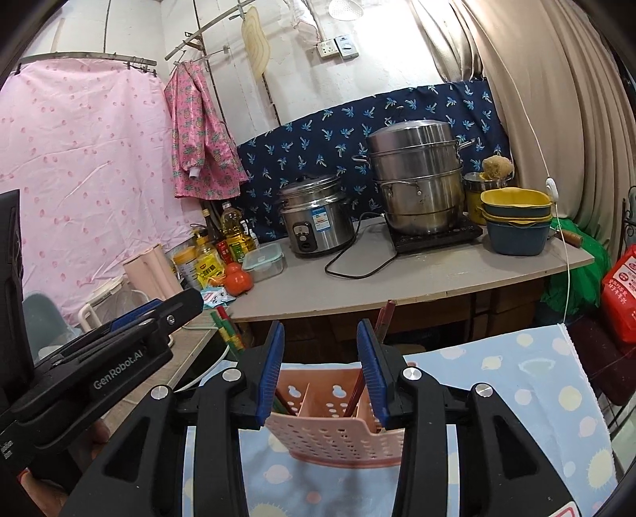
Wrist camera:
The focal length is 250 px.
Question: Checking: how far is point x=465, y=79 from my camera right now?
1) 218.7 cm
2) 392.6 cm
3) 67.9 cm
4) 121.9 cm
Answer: 3)

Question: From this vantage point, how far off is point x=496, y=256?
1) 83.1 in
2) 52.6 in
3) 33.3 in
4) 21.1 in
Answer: 4)

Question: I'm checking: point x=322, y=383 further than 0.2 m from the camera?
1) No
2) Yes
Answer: 2)

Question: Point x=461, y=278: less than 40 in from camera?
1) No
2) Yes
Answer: 2)

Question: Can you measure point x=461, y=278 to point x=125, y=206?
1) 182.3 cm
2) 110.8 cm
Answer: 2)

